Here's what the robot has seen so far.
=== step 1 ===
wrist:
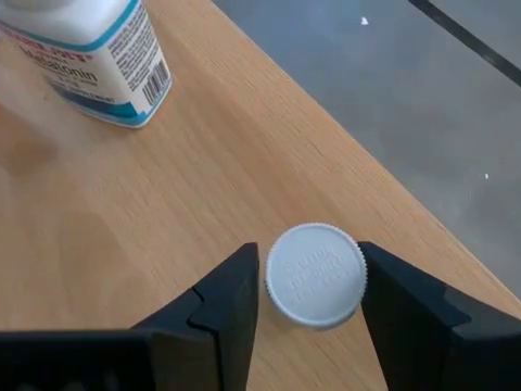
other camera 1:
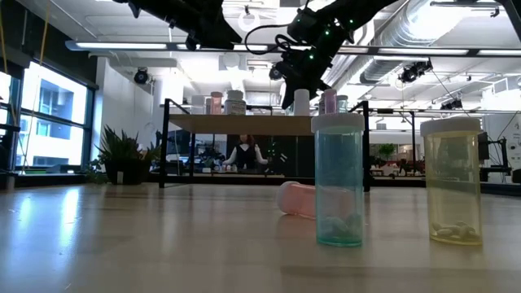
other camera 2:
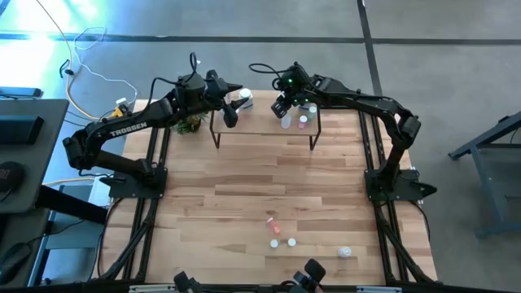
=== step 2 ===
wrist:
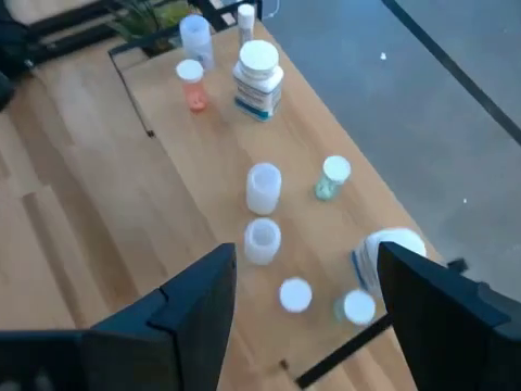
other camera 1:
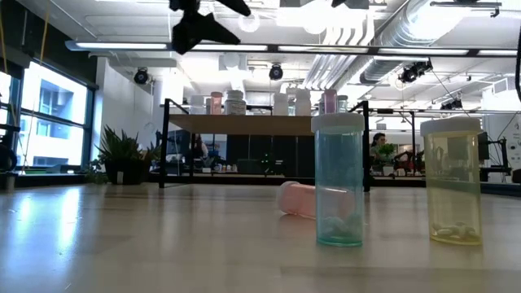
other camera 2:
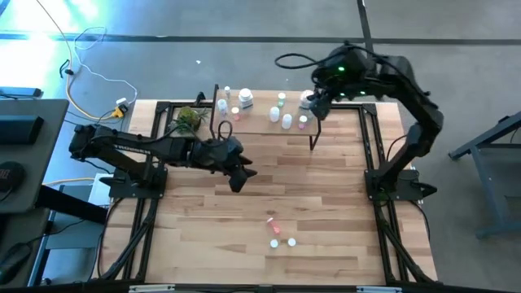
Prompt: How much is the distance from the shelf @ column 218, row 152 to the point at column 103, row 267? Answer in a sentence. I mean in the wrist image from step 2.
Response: The straight-line distance between the shelf @ column 218, row 152 and the point at column 103, row 267 is 24.2 centimeters.

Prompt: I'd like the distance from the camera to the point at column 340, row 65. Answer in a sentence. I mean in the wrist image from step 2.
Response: The distance from the camera to the point at column 340, row 65 is 171.3 centimeters.

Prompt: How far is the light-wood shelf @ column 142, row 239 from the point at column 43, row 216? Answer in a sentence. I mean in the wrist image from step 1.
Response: distance from the light-wood shelf @ column 142, row 239 to the point at column 43, row 216 is roughly 4.6 centimeters

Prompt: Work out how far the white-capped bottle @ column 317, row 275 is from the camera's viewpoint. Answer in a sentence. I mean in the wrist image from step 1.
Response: From the lens, the white-capped bottle @ column 317, row 275 is about 8.4 centimeters away.

